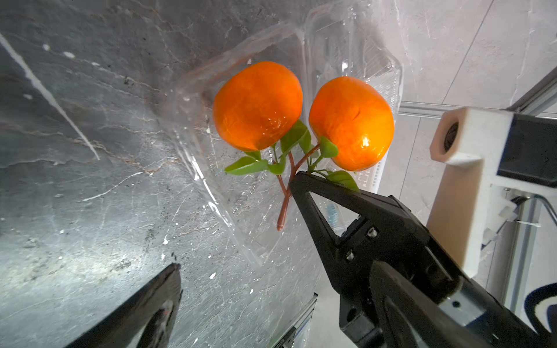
Right now, the container at (248, 203) is 6.1 inches from the gripper tips.
Aligning the claw with the orange at (351, 115) in the end effector's frame takes 1.8 inches to the right and 2.3 inches up.
The along-axis distance from the fingertips to the orange at (351, 115) works out to 2.5 inches.
